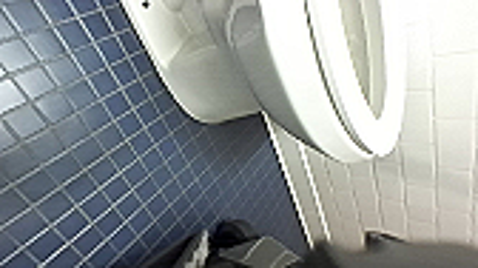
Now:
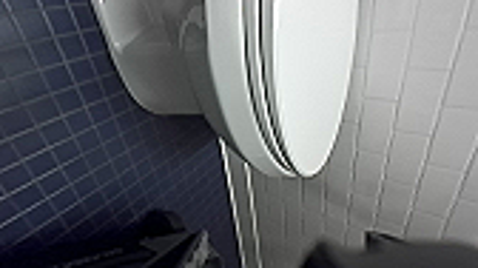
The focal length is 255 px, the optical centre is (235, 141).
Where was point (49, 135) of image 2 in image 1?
[118, 160]
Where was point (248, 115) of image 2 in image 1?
[320, 95]
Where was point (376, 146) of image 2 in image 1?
[460, 109]
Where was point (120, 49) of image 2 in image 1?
[166, 65]
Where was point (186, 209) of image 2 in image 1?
[252, 215]
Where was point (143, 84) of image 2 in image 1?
[193, 94]
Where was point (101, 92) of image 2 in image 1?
[155, 111]
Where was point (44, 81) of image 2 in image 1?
[106, 110]
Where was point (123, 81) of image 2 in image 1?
[174, 96]
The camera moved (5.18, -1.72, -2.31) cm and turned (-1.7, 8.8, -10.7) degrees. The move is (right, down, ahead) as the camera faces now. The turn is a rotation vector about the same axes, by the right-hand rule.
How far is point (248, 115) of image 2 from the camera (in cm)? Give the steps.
Match in image 1: (320, 95)
Lens distortion: small
Without the rotation = (320, 95) rotated by (1.7, -8.8, 10.7) degrees = (286, 102)
Disparity in x = 286 - 248 = 38 px
Pixels from centre = 286 - 235 = 51 px
Depth = (focal length * move right - pixels from centre * move ahead) / disparity = (255 * 5.18 - 51 * (-2.31)) / 38 = (1320.9 - (-117.81)) / 38 = 1438.71 / 38 = 37.9 cm
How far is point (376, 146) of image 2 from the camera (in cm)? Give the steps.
Match in image 1: (460, 109)
Lens distortion: small
Without the rotation = (460, 109) rotated by (1.7, -8.8, 10.7) degrees = (401, 140)
Disparity in x = 401 - 376 = 25 px
Pixels from centre = 401 - 235 = 166 px
Depth = (focal length * move right - pixels from centre * move ahead) / disparity = (255 * 5.18 - 166 * (-2.31)) / 25 = (1320.9 - (-383.46)) / 25 = 1704.36 / 25 = 68.2 cm
